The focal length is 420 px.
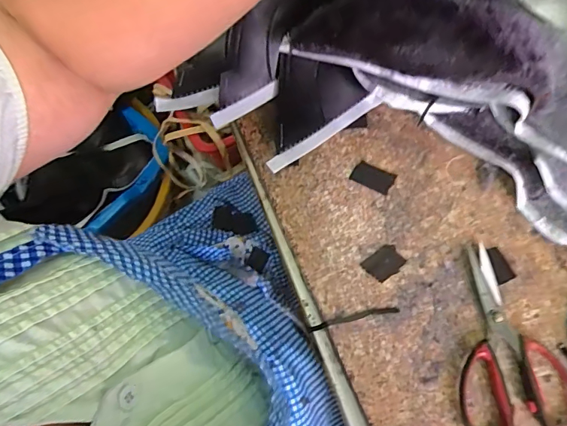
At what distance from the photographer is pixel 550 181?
0.45 meters

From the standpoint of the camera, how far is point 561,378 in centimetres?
41.3

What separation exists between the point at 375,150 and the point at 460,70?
4.75 inches

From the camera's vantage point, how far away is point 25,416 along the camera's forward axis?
19.6 centimetres

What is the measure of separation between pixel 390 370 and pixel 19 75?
38.5cm

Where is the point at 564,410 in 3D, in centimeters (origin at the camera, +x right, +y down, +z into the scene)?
(26.7, 18.7, 40.3)

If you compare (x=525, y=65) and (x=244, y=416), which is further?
(x=525, y=65)

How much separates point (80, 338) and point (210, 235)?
307mm

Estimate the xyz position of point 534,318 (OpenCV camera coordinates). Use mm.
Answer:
(254, 107, 430)

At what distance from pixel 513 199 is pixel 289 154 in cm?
25.1

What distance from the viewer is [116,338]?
0.784ft

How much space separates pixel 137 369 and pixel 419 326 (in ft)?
0.94

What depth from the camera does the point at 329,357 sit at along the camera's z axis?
1.456 feet

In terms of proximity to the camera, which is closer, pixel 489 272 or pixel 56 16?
pixel 56 16

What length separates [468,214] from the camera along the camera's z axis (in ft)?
1.52

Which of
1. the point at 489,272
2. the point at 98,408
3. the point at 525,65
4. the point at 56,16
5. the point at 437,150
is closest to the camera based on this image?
the point at 98,408

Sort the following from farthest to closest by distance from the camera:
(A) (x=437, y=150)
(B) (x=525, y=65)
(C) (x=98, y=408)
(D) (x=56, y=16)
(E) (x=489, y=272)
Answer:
(A) (x=437, y=150) > (E) (x=489, y=272) > (B) (x=525, y=65) > (D) (x=56, y=16) > (C) (x=98, y=408)

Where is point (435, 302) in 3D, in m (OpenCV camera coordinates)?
(0.154, 0.091, 0.432)

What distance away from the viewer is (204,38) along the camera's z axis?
10.87 inches

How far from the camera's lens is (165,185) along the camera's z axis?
34.72 inches

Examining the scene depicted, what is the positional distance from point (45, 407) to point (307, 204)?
31.2 centimetres

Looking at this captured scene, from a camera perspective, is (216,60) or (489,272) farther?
(216,60)

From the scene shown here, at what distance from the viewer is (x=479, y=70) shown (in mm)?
395
